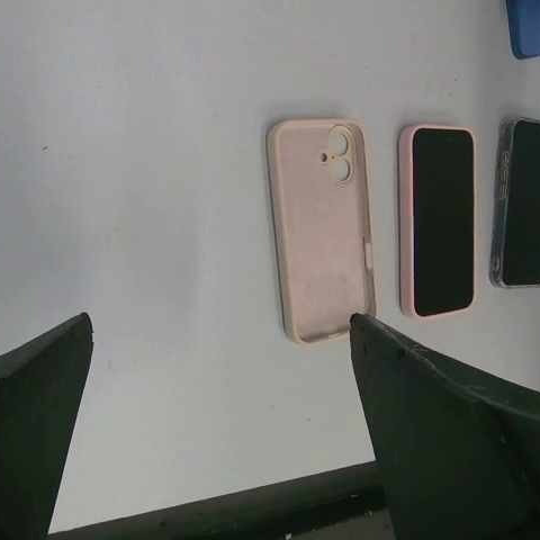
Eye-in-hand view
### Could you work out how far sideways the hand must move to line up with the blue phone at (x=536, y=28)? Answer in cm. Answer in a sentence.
My estimate is 27.5 cm right.

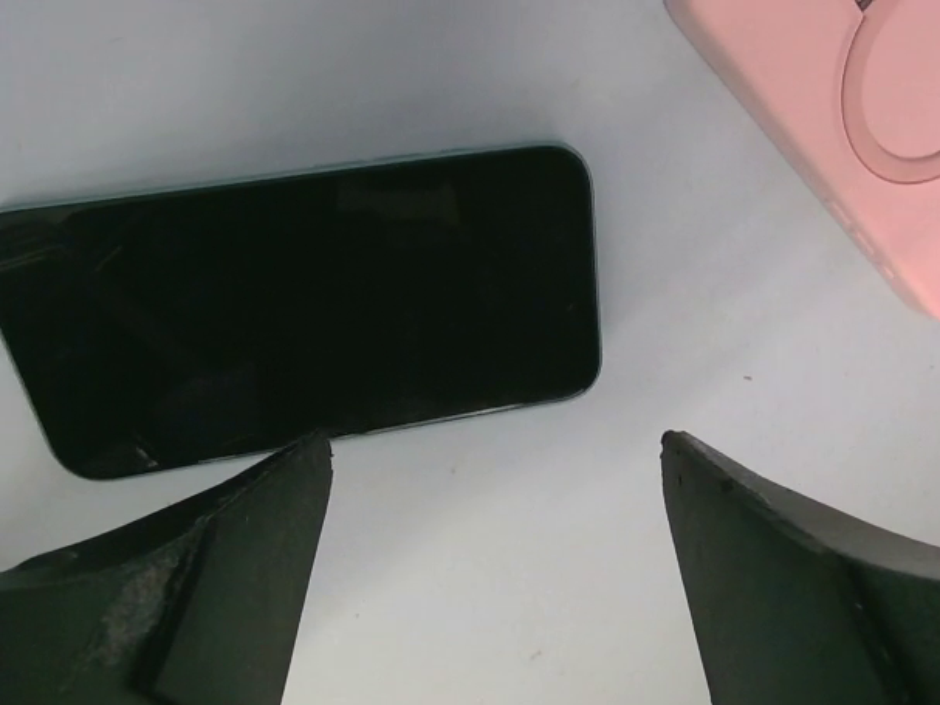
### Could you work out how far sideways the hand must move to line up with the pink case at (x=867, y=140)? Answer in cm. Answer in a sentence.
My estimate is 10.3 cm right.

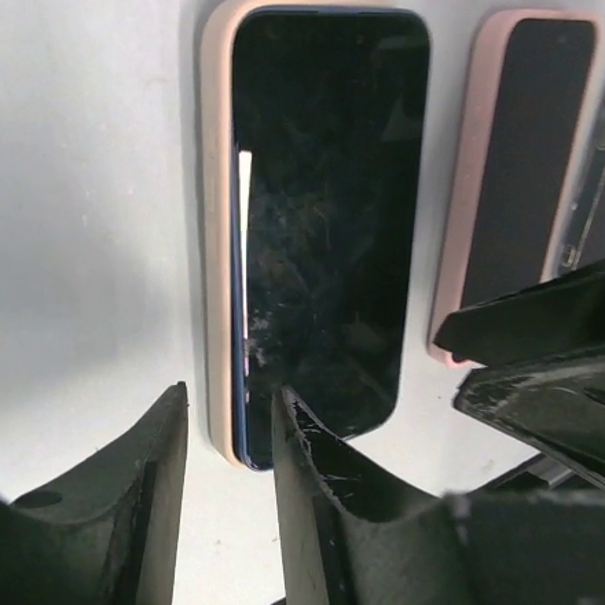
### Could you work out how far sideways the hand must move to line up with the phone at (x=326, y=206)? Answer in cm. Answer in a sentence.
My estimate is 3.2 cm right.

